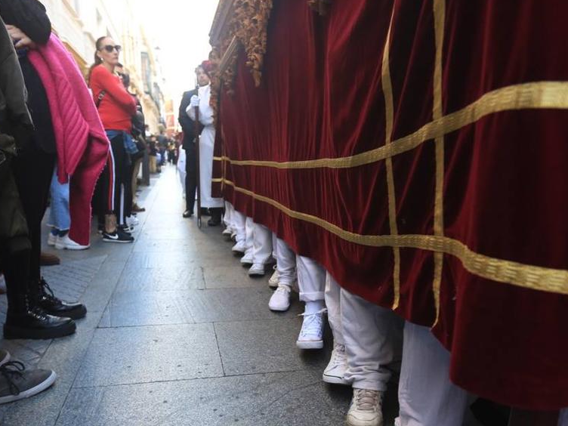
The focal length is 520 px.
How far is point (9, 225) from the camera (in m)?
1.468
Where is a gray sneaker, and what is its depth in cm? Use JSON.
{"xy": [2, 387], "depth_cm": 129.6}
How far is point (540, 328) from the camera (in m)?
0.682
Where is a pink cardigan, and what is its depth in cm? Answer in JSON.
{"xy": [72, 130], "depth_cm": 165.3}
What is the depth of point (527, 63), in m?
0.664
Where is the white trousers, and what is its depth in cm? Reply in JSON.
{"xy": [428, 399], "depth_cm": 100.3}
